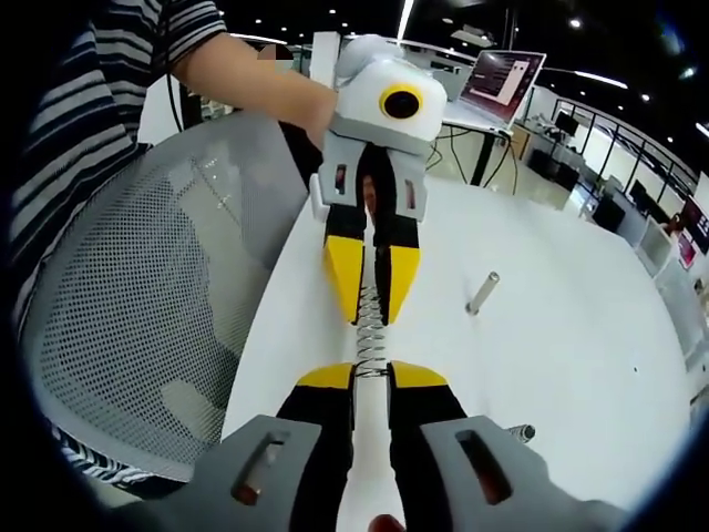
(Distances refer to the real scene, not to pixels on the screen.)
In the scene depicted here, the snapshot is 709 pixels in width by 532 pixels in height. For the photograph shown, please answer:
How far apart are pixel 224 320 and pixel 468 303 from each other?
0.882 ft

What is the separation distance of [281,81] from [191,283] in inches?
9.02

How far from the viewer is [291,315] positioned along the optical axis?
0.218m

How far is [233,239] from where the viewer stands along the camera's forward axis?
9.62 inches

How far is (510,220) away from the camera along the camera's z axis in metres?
0.402

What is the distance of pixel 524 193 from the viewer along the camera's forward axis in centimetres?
269.6

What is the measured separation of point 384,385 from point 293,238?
212mm

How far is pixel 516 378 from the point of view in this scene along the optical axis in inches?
7.05

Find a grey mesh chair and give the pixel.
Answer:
(145, 288)

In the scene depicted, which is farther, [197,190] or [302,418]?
[197,190]

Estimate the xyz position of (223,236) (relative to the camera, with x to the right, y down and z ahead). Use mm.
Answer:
(-158, -29, 231)

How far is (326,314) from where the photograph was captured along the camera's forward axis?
0.223m

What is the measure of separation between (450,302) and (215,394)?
0.263 meters

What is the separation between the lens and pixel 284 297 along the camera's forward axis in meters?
0.232

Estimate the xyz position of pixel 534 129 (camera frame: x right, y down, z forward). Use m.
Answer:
(3.757, -2.930, 3.487)

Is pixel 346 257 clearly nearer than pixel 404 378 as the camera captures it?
No

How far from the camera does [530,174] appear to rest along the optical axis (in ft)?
11.185

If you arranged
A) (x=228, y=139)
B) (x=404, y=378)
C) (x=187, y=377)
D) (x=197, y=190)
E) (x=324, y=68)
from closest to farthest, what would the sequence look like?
(x=404, y=378) → (x=187, y=377) → (x=197, y=190) → (x=228, y=139) → (x=324, y=68)
